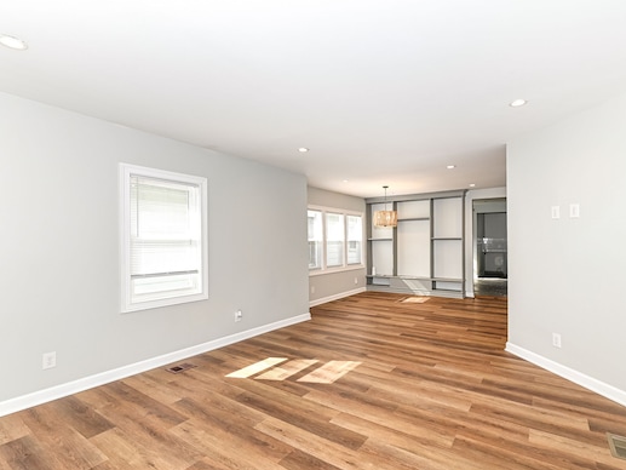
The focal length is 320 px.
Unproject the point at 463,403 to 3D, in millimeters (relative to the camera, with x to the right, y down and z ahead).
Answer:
(1251, 1402, 2603)

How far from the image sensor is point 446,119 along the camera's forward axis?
10.3 feet

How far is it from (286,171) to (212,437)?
402 centimetres

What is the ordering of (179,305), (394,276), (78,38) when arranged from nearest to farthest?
(78,38), (179,305), (394,276)

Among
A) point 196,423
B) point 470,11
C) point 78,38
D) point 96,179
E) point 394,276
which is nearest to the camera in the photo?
point 470,11

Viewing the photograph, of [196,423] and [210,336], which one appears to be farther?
[210,336]

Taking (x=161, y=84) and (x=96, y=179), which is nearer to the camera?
(x=161, y=84)

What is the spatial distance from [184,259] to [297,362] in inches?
72.3

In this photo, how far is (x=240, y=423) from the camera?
8.08 feet

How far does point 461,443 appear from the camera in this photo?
2083 millimetres

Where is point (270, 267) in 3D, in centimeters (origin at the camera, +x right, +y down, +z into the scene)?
(-65, 51, 511)

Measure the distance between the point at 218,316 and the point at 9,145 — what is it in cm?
266

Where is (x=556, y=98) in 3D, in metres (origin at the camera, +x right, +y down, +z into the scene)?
(2.06, -1.15, 2.66)

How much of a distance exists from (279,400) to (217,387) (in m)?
0.68

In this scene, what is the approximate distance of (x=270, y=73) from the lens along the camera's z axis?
2327 millimetres

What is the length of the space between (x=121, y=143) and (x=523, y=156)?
436 cm

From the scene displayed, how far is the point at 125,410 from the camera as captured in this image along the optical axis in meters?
2.72

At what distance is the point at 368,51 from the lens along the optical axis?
6.67 feet

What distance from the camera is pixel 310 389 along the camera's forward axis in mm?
2991

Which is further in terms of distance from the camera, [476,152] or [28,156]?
[476,152]

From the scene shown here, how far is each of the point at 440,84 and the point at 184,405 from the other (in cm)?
330

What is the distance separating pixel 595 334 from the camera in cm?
275

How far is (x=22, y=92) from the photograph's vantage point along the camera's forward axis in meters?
2.77
